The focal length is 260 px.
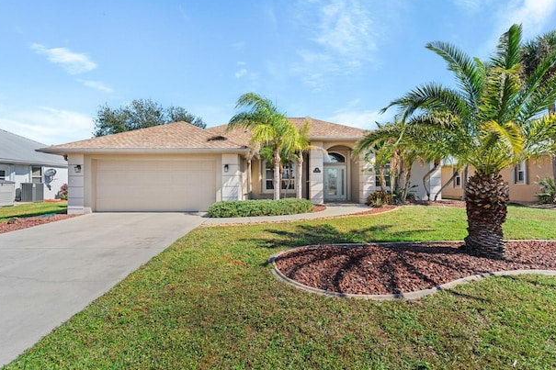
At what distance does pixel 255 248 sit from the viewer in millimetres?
6463

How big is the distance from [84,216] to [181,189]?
14.4 ft

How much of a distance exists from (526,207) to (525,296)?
525 inches

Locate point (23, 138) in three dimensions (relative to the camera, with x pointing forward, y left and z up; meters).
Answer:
(25.32, 24.28, 4.48)

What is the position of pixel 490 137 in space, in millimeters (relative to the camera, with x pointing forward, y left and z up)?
(4727, -3844, 866)

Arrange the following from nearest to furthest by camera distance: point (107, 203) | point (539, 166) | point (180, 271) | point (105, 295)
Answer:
point (105, 295) → point (180, 271) → point (107, 203) → point (539, 166)

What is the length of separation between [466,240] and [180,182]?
466 inches

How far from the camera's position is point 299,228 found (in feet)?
29.4

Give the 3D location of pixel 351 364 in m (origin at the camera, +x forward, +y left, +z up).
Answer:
(2.50, -0.70, -1.71)

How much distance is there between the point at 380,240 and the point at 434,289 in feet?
10.2

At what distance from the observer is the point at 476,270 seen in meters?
4.66

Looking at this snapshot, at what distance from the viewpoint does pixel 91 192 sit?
42.6 ft

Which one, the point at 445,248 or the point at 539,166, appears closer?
the point at 445,248

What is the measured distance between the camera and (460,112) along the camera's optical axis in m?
5.69

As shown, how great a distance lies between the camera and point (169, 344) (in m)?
2.83

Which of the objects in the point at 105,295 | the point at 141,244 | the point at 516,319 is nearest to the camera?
the point at 516,319

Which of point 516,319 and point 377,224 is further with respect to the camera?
point 377,224

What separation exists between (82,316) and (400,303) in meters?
4.25

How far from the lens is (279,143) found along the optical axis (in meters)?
12.6

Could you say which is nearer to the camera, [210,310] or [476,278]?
[210,310]

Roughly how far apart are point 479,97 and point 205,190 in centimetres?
1130

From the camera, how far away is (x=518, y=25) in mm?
5298

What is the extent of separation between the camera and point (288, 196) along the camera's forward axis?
56.6ft
